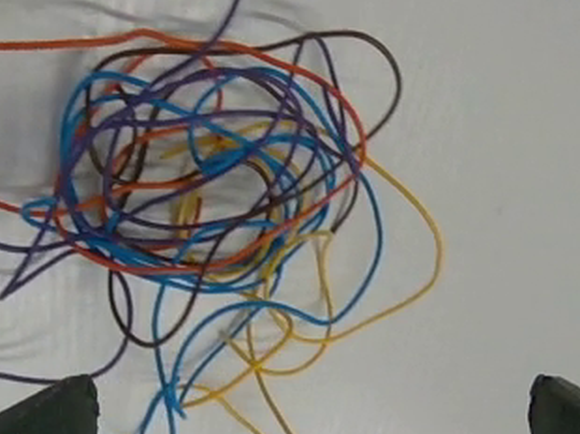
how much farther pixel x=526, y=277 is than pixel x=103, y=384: 4 inches.
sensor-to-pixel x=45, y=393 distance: 5 inches.
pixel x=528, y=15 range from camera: 11 inches.
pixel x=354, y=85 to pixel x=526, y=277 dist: 6 inches.
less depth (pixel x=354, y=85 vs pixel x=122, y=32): Pixel x=122, y=32.
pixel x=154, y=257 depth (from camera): 9 inches.
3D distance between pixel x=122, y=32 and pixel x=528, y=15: 6 inches.
